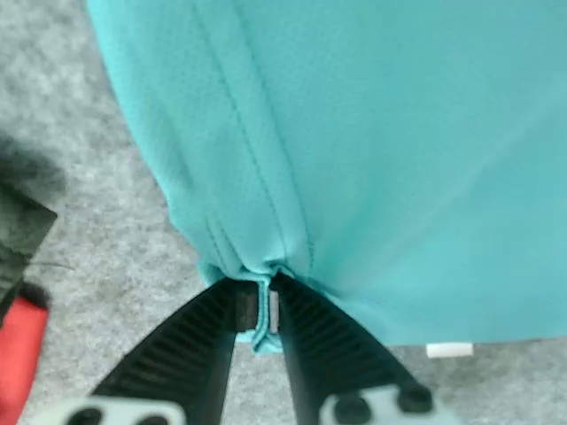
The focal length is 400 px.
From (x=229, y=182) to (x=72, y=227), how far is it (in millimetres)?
44

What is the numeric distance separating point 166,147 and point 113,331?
6.8 centimetres

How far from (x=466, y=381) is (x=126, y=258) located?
142 mm

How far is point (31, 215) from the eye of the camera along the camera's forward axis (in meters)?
0.097

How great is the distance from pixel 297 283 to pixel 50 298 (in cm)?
7.4

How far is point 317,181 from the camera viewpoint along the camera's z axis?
0.370 feet

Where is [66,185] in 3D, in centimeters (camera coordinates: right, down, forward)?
(-5.3, -0.6, 10.3)

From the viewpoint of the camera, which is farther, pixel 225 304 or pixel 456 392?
pixel 456 392

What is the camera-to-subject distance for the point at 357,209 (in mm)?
118

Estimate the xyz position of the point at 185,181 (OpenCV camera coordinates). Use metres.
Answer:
(-0.024, -0.007, 0.105)

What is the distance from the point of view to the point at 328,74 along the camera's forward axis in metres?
0.099

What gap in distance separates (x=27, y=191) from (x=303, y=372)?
0.265 feet

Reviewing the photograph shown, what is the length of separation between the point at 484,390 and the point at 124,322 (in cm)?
14.9

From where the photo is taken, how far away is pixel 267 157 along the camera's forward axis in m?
0.106

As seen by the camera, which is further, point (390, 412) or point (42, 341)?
point (42, 341)

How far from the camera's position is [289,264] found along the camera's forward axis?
123mm

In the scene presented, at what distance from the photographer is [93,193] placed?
105mm

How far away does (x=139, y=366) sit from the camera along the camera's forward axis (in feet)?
0.289

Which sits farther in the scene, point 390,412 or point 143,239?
point 143,239

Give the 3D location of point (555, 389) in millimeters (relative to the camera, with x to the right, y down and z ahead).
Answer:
(127, 81, 181)

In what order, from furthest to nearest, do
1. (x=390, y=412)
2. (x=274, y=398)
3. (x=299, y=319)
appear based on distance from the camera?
(x=274, y=398) → (x=299, y=319) → (x=390, y=412)

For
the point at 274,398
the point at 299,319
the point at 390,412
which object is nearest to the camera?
the point at 390,412

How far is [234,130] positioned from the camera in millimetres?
102
